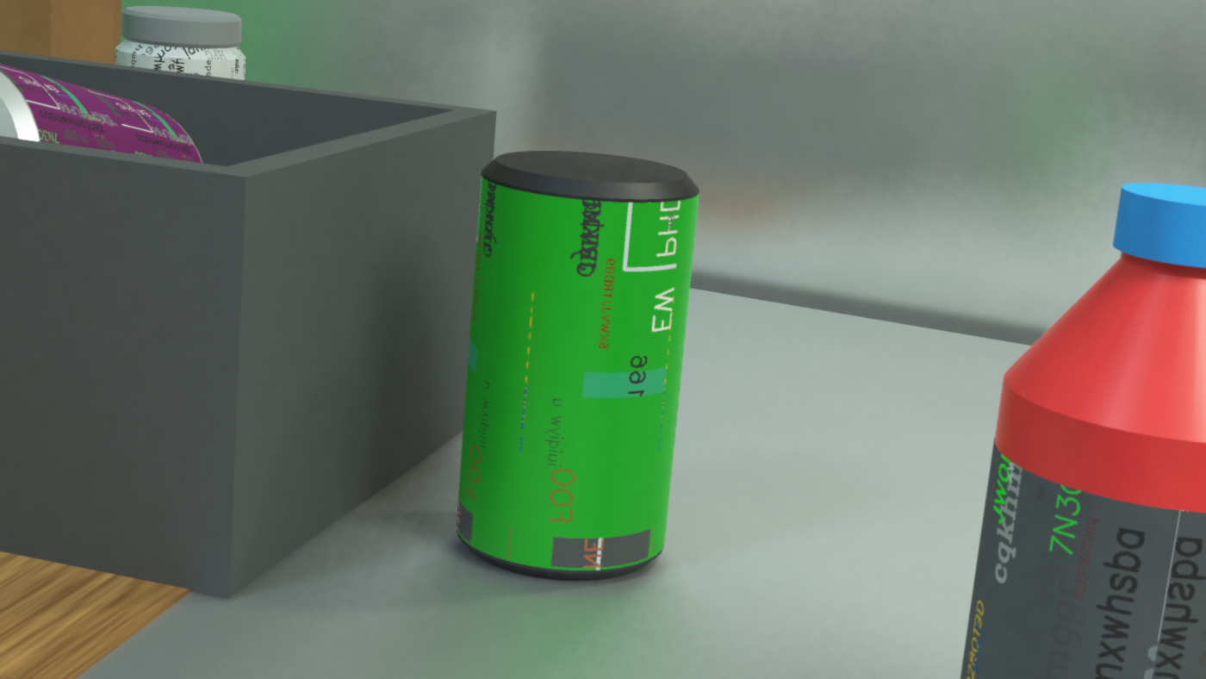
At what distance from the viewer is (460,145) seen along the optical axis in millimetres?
646

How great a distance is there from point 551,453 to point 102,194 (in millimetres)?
147

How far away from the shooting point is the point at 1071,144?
0.919 m

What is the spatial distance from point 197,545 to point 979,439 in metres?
0.351

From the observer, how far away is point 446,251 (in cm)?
64.8

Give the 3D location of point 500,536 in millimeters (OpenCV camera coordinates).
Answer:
(-31, 59, 553)

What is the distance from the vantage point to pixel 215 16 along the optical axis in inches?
35.56

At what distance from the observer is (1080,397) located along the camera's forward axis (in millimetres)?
387

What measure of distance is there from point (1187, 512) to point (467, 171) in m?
0.339

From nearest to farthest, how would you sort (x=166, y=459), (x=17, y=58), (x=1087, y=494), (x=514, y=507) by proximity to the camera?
(x=1087, y=494) < (x=166, y=459) < (x=514, y=507) < (x=17, y=58)

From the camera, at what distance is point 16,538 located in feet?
1.755

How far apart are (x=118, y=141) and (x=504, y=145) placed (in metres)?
0.451

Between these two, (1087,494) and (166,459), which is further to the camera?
(166,459)

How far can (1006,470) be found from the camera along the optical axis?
0.404 meters

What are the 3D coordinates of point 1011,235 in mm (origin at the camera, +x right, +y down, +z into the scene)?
(209, -53, 939)

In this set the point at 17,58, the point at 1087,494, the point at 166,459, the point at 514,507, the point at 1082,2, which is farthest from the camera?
the point at 1082,2

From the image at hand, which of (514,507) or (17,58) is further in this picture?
(17,58)

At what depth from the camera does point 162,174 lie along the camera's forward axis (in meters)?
0.497

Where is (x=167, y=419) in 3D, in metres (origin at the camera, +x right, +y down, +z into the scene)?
(-0.121, 0.022, 0.512)

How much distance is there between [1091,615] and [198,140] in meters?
0.427

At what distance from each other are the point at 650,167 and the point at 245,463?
151mm

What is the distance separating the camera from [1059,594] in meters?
0.392

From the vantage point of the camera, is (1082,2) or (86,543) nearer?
(86,543)
